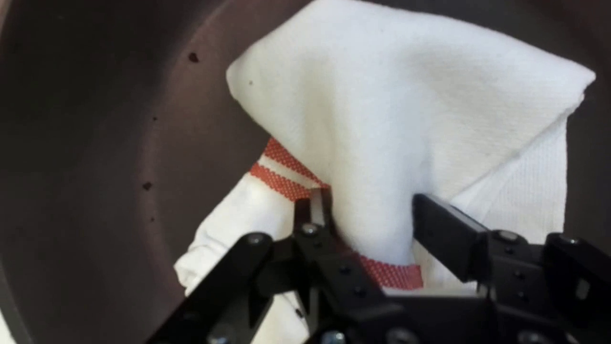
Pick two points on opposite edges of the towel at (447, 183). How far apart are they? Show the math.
True size ≈ 13.1 cm
Edges: (268, 145), (564, 208)
Apparent size = √((564 − 268)² + (208 − 145)²) = 303 px
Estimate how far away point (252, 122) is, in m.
0.166
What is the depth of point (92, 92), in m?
0.156
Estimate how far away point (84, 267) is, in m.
0.164
